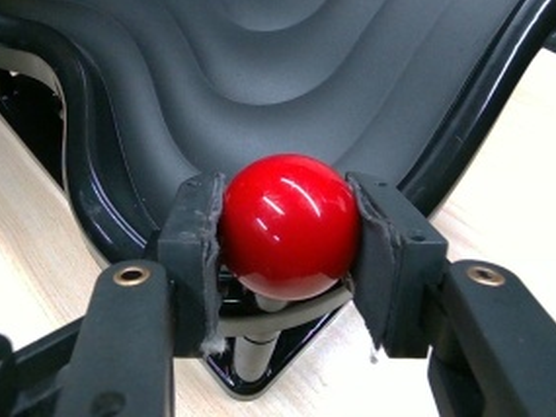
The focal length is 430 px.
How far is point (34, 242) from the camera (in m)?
0.240
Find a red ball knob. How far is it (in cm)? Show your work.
Position in the image: (289, 221)
Opposite edges: (290, 154), (290, 299)
Size in pixels = 299 − 154 = 145 px
Actual size ≈ 3.1 cm
Depth = focal length × actual size / size in pixels = 430 × 3.1 / 145 = 9.2 cm
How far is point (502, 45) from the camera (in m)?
0.123
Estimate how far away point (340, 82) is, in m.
0.157
